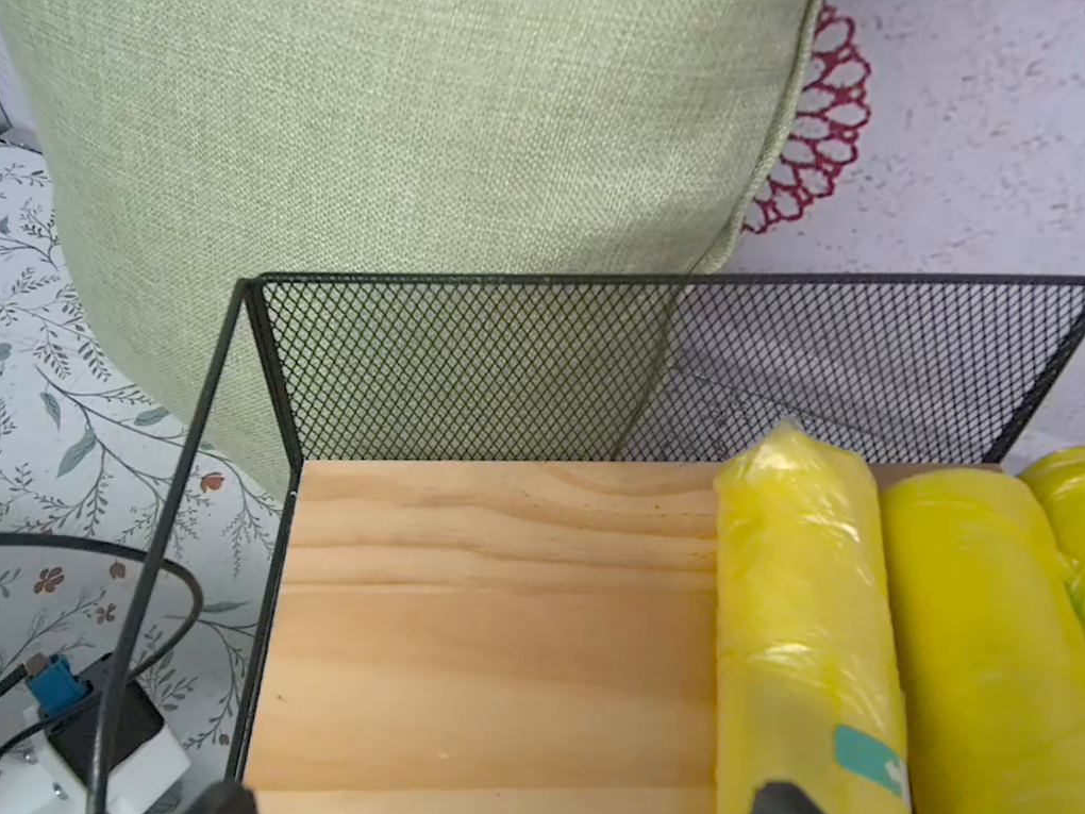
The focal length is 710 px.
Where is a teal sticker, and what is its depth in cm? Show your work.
Location: (866, 759)
Endpoints: (834, 739), (905, 777)
Size in pixels = √((905 - 834)² + (777 - 739)²) = 81 px
Actual size ≈ 1.9 cm
Distance from the camera = focal length · actual size / size in pixels = 710 · 1.9 / 81 = 16.7 cm
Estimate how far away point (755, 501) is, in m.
0.230
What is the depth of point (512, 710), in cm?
23.0
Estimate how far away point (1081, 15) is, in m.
0.364
